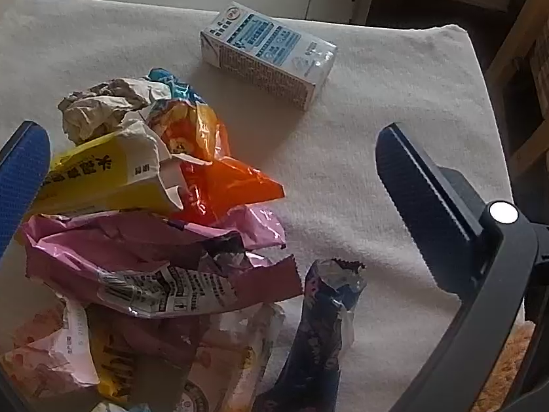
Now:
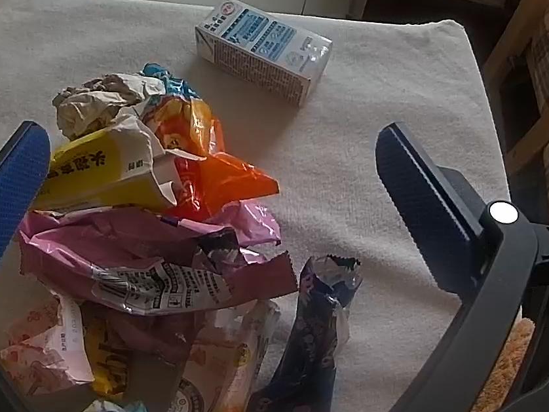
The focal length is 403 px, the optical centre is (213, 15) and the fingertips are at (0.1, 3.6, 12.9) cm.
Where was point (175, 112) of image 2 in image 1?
[180, 117]
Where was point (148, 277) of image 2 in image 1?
[154, 281]
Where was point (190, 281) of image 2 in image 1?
[196, 285]
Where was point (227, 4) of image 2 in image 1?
[232, 9]
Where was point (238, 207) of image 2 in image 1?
[243, 211]
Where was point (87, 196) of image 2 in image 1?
[93, 200]
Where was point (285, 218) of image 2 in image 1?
[291, 222]
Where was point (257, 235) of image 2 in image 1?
[263, 239]
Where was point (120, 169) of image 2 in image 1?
[127, 173]
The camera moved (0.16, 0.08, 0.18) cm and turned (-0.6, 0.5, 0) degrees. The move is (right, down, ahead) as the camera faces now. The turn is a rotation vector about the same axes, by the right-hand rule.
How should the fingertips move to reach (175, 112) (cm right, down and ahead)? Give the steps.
Match in image 1: (180, 117)
Lens distortion: small
Corrected for the turn = (180, 117) rotated by (0.6, -0.5, 0) degrees = (177, 113)
Parallax in x = 177 − 175 = 2 px, too small to triangulate
Estimated depth ≈ 26.8 cm
Right of the camera ≈ -2.6 cm
Down from the camera ≈ 6.6 cm
Offset = (right, down, depth) − fingertips = (-2.6, 6.6, 26.8) − (0.1, 3.6, 12.9) = (-2.7, 3.0, 13.9) cm
Between the fingers? no
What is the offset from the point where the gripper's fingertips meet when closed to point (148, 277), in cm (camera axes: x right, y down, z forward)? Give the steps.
Match in image 1: (154, 281)
Lens distortion: too large to triangulate
Estimated depth ≈ 17.9 cm
Right of the camera ≈ -3.5 cm
Down from the camera ≈ 13.9 cm
Offset = (right, down, depth) − fingertips = (-3.5, 13.9, 17.9) − (0.1, 3.6, 12.9) = (-3.6, 10.3, 5.0) cm
Between the fingers? no
